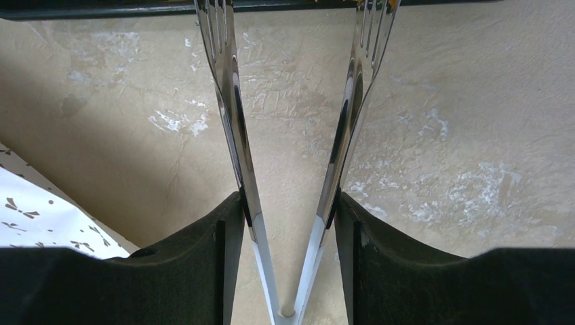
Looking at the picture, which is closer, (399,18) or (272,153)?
(399,18)

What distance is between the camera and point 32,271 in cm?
3.3

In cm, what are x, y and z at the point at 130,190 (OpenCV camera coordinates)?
(-13.2, 2.0, 23.6)

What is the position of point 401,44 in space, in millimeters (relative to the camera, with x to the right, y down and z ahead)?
(63, -71, 168)

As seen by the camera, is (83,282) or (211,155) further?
(211,155)

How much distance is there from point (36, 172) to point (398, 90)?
28.2 cm

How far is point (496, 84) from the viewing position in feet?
0.547

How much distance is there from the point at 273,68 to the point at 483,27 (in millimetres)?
121

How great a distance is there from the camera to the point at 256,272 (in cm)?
24.3

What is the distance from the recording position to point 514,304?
0.109ft

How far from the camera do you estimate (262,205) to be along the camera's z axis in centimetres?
22.0

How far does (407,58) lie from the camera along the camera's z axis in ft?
0.558

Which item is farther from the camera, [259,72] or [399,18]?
[259,72]

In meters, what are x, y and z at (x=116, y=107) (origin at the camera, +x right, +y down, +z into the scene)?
(-0.129, -0.043, 0.213)

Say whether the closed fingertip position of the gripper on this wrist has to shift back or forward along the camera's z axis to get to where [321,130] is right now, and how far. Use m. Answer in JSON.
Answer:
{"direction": "forward", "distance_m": 0.044}

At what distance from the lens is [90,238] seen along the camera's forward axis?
191 mm

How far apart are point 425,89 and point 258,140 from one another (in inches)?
4.37

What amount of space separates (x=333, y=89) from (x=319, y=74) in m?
0.013

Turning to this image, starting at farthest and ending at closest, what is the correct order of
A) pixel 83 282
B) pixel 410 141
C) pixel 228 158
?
pixel 228 158
pixel 410 141
pixel 83 282

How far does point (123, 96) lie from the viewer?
0.686 ft

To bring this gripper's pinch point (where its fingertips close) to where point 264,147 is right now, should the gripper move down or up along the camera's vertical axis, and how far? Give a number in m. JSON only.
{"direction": "up", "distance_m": 0.029}

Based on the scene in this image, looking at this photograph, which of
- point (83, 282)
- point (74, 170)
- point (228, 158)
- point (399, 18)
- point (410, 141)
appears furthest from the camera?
point (74, 170)

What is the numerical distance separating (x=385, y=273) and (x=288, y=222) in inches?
6.19

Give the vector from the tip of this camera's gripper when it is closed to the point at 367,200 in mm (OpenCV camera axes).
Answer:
(53, 8, 55)

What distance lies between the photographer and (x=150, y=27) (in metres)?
0.189

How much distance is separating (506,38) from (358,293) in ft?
0.527

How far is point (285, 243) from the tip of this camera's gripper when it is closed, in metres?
0.090
